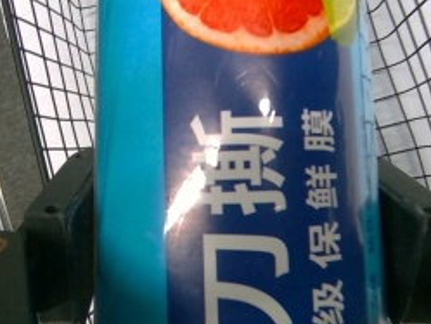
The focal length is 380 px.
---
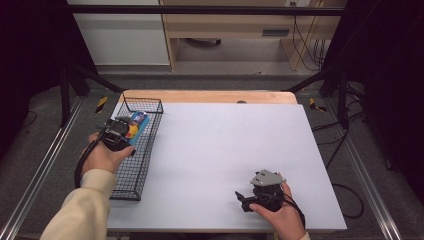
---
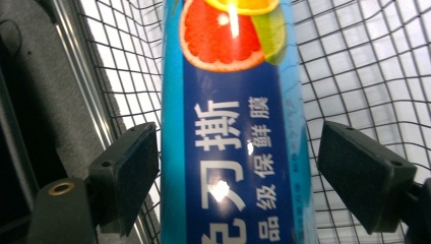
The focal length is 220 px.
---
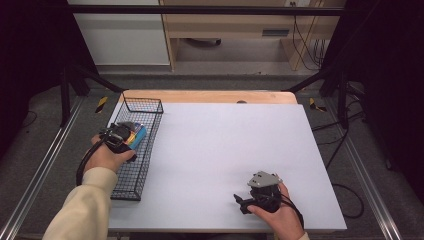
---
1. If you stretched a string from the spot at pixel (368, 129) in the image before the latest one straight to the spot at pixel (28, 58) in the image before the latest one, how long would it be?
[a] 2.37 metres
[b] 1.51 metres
b
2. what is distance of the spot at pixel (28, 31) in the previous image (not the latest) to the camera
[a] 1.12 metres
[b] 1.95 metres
a
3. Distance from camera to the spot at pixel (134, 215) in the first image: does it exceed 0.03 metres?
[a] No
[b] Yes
b
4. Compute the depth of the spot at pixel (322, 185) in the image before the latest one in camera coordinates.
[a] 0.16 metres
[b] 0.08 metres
a
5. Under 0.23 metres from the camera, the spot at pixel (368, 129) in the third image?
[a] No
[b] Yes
b
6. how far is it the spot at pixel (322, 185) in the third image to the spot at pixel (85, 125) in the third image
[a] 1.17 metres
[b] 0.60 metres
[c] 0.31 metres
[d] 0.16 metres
a
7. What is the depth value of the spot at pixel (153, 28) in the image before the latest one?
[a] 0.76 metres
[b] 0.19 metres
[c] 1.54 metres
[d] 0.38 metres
b
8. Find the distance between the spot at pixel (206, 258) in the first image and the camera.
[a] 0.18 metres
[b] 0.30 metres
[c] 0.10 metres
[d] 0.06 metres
d
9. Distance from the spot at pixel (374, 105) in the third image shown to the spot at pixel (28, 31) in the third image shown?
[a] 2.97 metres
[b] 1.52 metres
b
